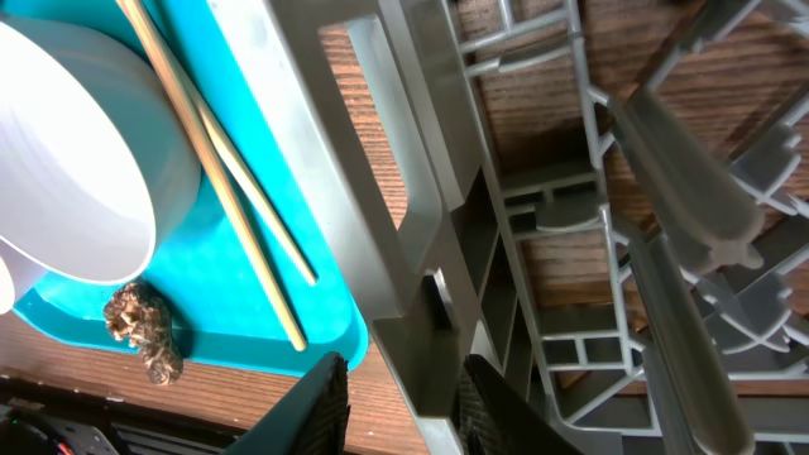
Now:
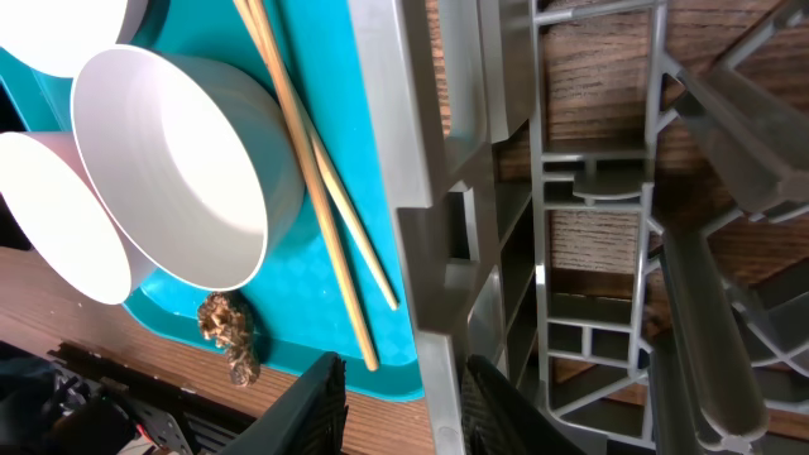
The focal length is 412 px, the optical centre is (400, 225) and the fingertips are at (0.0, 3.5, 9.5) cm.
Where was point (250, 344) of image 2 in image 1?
[168, 339]
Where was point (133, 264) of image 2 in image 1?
[13, 269]
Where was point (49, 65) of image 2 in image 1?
out of view
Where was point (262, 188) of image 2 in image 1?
[140, 166]
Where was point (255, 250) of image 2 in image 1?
[144, 233]
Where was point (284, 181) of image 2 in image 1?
[172, 160]
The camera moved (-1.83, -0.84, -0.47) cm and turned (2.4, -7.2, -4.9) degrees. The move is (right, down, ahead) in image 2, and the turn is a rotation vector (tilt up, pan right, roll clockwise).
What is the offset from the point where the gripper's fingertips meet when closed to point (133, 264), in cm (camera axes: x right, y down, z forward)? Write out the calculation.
Same point in image 1: (13, 269)
Lens distortion: small
Without the rotation = (13, 269) rotated by (-2.4, 7.2, 4.9) degrees = (97, 253)
Disparity in x = 97 − 133 = -36 px
Pixels from centre = 97 − 400 = -303 px
Depth = (focal length × move right − pixels from centre × move ahead) / disparity = (412 × (-1.83) − (-303) × (-0.47)) / (-36) = (-753.96 − 142.41) / (-36) = -896.37 / (-36) = 24.9 cm
Right of the camera ≈ -16.4 cm
Down from the camera ≈ 2.4 cm
From the fingertips = (right, down, depth) − fingertips = (-16.4, 2.4, 24.9) − (0.0, 3.5, 9.5) = (-16.4, -1.1, 15.4) cm
Between the fingers? no
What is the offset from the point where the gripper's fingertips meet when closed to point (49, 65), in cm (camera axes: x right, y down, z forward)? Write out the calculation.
Same point in image 1: out of view, so can't triangulate
Depth ≈ 22.7 cm
Right of the camera ≈ -19.6 cm
Down from the camera ≈ -9.0 cm
From the fingertips = (right, down, depth) − fingertips = (-19.6, -9.0, 22.7) − (0.0, 3.5, 9.5) = (-19.6, -12.5, 13.2) cm
Between the fingers? no
